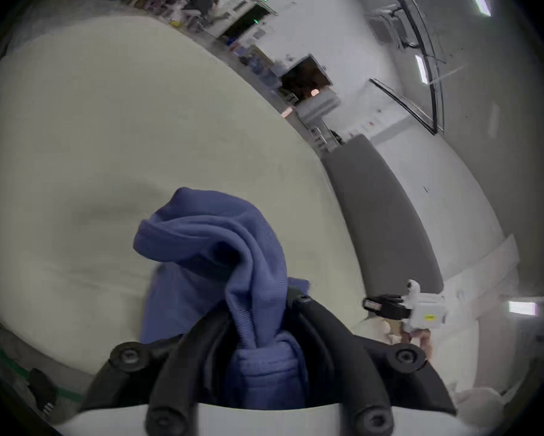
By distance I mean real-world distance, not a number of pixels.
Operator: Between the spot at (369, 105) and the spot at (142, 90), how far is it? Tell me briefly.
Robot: ~9.16 metres
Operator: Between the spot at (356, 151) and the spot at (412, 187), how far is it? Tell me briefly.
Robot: ~6.29 metres
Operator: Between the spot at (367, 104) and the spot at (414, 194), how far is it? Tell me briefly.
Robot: ~4.57 metres
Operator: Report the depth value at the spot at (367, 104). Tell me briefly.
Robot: Around 6.13 metres.
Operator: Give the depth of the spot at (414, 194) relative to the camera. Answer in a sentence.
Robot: I'd estimate 5.30 metres.
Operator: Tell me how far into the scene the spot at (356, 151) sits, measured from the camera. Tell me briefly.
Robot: Roughly 1.35 metres.
